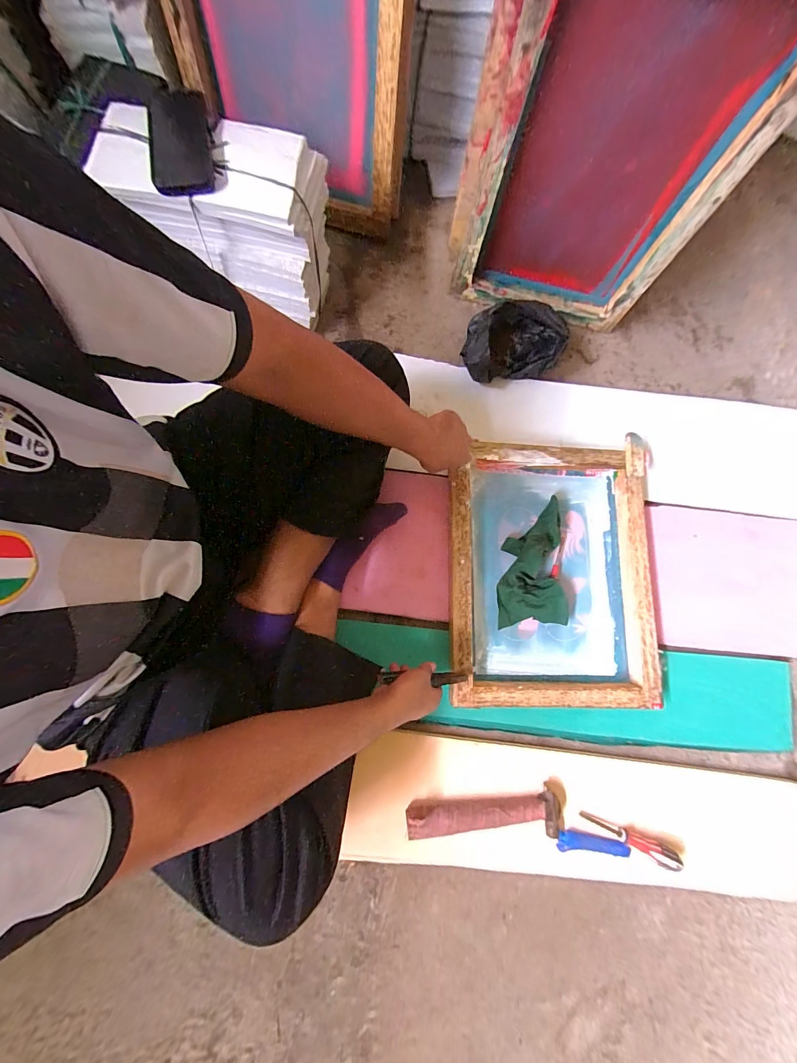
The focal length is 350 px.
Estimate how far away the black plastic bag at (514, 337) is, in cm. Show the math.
Edges: (463, 342), (568, 342)
True size across the line of sight: about 20.9 cm
Size in the image = 568 - 463 = 105 px
Depth = focal length * true size / size in the image = 350 * 20.9 / 105 = 69.7 cm
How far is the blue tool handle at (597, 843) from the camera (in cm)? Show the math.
Edges: (556, 842), (630, 848)
True size across the line of sight: about 12.9 cm
Size in the image = sqrt((630 - 556)^2 + (848 - 842)^2) = 74 px
Depth = focal length * true size / size in the image = 350 * 12.9 / 74 = 61.0 cm
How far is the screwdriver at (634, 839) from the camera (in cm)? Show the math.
Edges: (580, 816), (684, 847)
True size across the line of sight: about 18.9 cm
Size in the image = sqrt((684 - 580)^2 + (847 - 816)^2) = 109 px
Depth = focal length * true size / size in the image = 350 * 18.9 / 109 = 60.7 cm
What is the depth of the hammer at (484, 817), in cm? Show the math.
Edges: (405, 820), (545, 801)
True size across the line of sight: about 24.0 cm
Size in the image = sqrt((545 - 405)^2 + (820 - 801)^2) = 141 px
Depth = focal length * true size / size in the image = 350 * 24.0 / 141 = 59.6 cm
